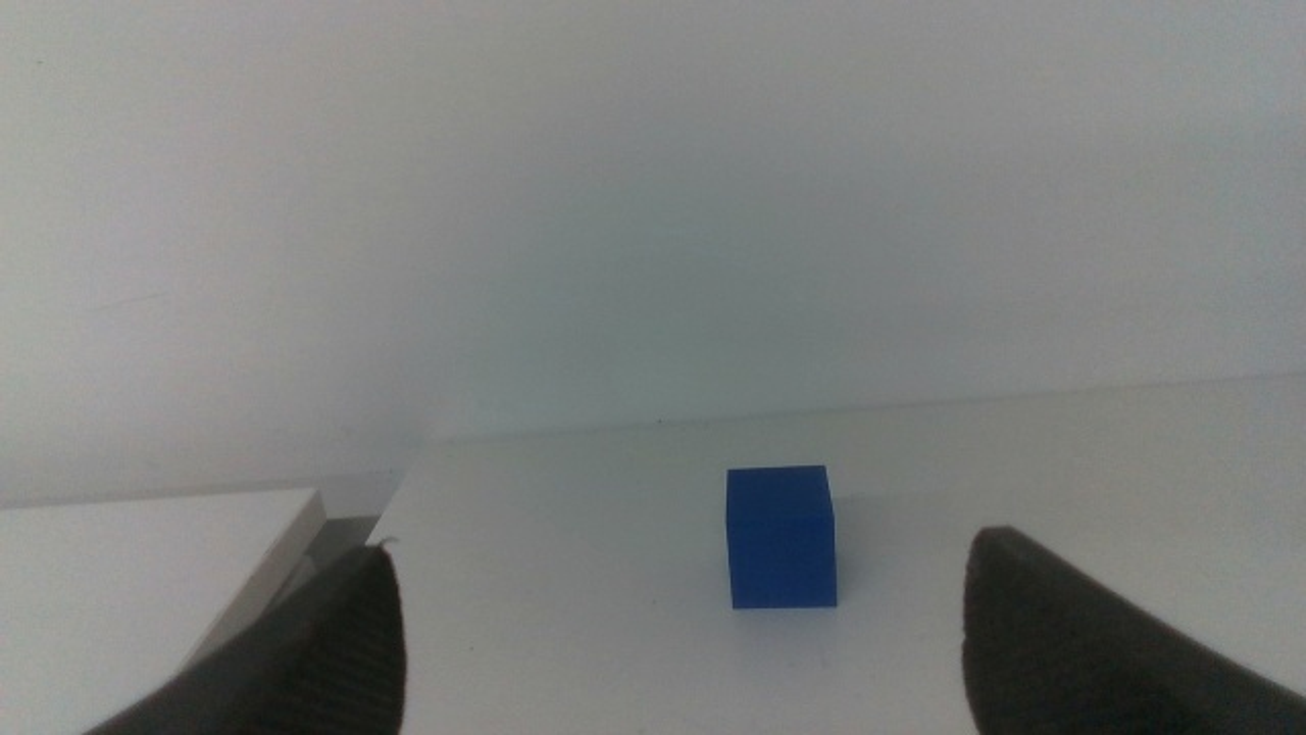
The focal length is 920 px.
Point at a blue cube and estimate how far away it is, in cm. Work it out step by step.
Location: (778, 497)
Endpoints: (777, 467), (784, 608)
Apparent size = √((784 - 777)² + (608 - 467)²) = 141 px
True size ≈ 6.8 cm
Distance from the camera = focal length · true size / apparent size = 920 · 6.8 / 141 = 44.4 cm
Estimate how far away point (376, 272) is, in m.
0.617
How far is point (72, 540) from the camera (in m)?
0.582
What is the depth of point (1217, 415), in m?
0.581
